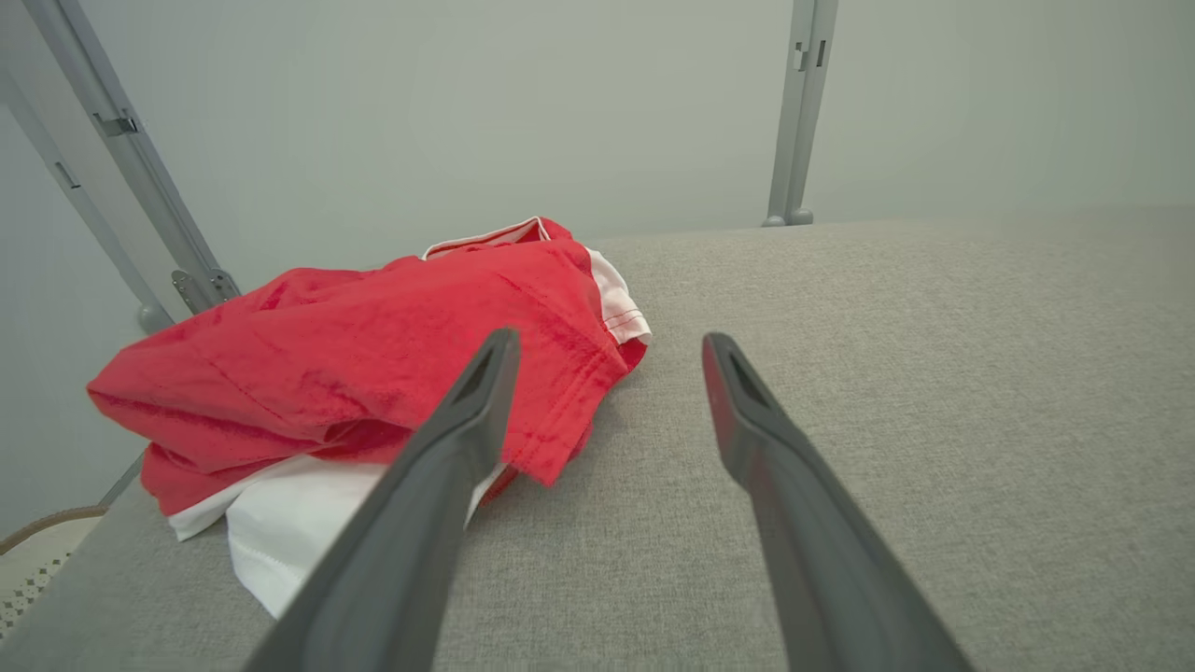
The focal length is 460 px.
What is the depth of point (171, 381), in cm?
18.4
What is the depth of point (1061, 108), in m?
0.680
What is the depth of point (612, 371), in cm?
22.2
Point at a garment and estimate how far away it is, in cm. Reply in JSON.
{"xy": [374, 364], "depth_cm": 18.5}
